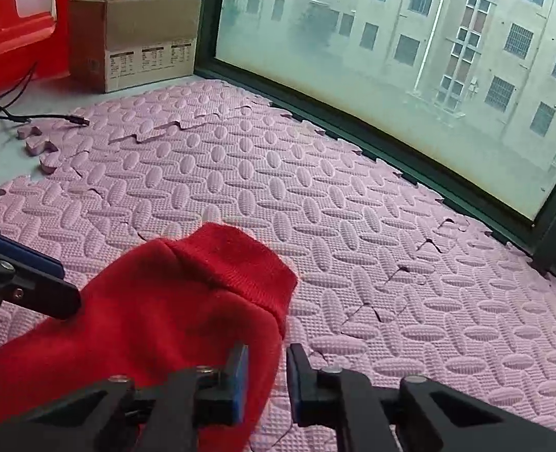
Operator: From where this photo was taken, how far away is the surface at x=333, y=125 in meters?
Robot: Its depth is about 0.497 metres.
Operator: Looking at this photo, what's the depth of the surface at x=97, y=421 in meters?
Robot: Close to 0.062 metres.
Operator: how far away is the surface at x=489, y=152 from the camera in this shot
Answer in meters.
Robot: Around 0.388 metres.
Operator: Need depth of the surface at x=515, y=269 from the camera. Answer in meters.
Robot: Its depth is about 0.315 metres.
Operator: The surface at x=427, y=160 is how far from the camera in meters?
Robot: 0.436 metres or so.
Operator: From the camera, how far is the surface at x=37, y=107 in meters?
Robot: About 0.430 metres from the camera.
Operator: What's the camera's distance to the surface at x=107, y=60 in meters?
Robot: Close to 0.470 metres.
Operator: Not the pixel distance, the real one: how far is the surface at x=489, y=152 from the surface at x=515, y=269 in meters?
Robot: I get 0.146 metres.
